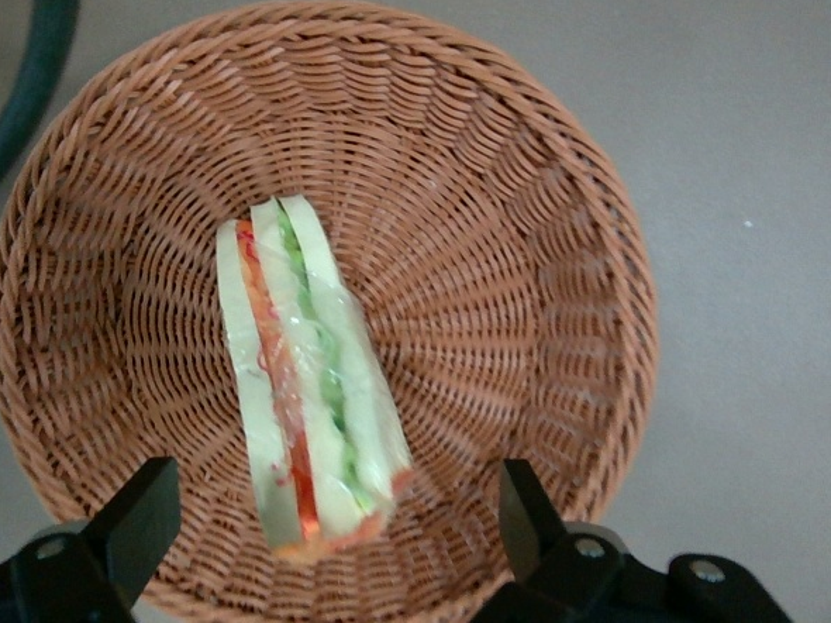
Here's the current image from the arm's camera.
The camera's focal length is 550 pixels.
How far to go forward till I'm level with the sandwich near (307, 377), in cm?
3.8 centimeters
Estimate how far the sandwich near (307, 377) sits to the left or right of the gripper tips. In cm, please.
left: 1.5 centimeters
